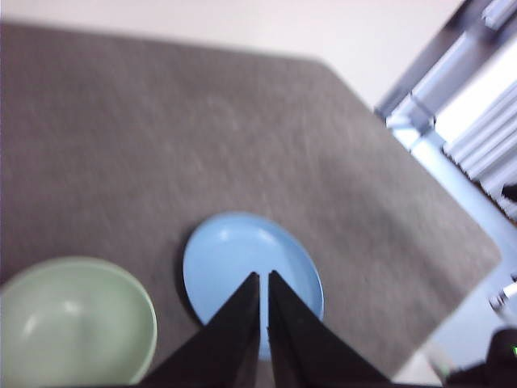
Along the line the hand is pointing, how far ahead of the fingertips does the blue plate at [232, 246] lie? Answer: 14.0in
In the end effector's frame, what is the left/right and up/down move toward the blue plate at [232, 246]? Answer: 1.8in left / 7.0in down
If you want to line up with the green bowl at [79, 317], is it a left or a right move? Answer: left
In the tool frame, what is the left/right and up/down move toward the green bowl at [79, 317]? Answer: 7.4in left / 6.9in down
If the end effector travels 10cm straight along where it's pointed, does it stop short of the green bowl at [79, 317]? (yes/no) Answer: yes
